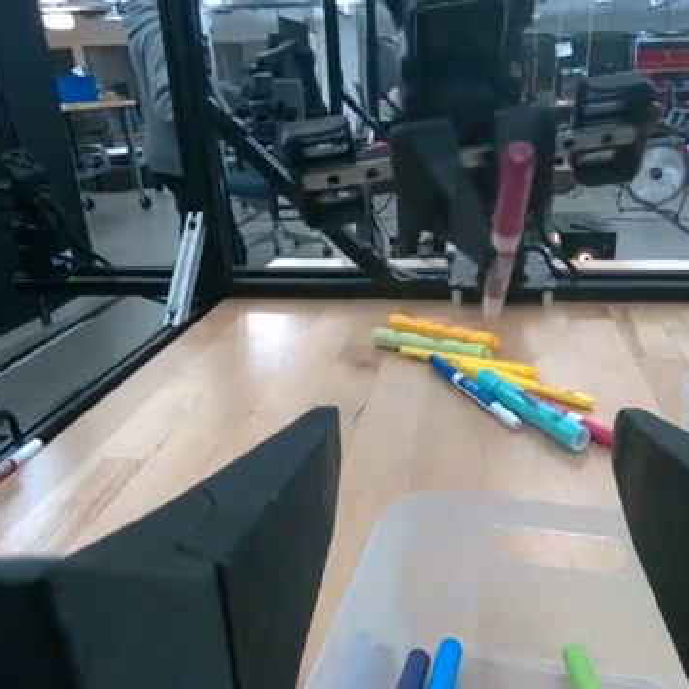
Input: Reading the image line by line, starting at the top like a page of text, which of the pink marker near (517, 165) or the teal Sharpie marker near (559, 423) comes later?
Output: The teal Sharpie marker.
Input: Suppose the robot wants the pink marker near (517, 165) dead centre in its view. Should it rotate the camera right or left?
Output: Right.
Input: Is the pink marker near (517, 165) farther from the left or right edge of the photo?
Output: Left.
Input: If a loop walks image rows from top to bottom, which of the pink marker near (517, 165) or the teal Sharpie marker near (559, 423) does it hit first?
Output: The pink marker.
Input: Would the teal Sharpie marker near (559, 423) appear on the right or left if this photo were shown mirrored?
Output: Left.
